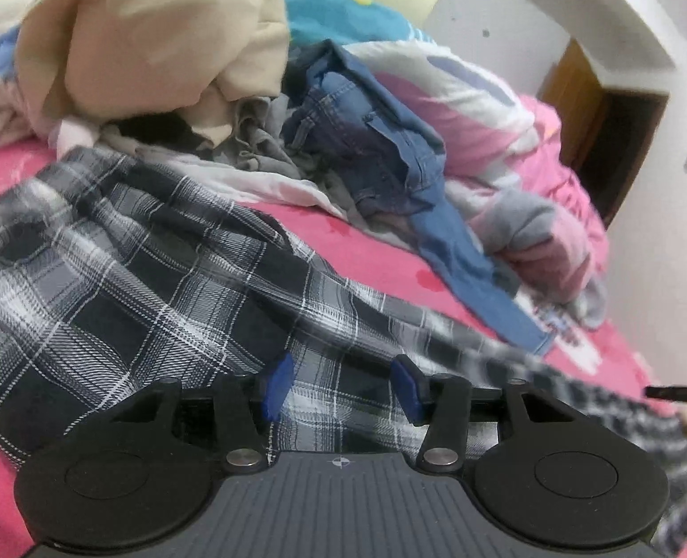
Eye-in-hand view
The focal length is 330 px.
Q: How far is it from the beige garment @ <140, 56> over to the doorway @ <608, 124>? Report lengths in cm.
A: ~316.6 cm
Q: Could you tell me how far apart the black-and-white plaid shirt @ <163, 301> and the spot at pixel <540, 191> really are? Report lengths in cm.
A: ~80.3 cm
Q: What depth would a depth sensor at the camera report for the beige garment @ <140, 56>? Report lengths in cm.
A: ~19.6 cm
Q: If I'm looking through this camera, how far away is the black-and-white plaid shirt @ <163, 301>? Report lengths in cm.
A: ~13.1 cm
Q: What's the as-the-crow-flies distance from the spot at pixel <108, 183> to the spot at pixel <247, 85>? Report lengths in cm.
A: ~23.1 cm
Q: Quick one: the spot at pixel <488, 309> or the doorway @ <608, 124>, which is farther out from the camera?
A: the doorway @ <608, 124>
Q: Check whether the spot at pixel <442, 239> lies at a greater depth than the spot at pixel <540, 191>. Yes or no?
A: no
